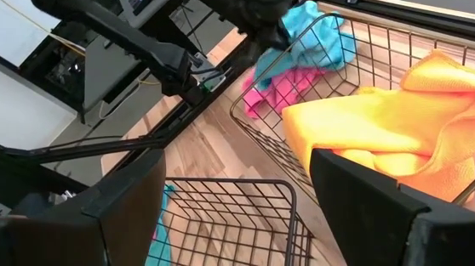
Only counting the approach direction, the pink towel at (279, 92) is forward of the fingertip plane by 41.0 cm.
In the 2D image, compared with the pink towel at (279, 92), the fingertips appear lower.
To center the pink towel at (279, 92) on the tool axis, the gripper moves 11.0 cm to the right and 9.0 cm down.
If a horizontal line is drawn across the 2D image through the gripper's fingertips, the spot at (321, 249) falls below it.
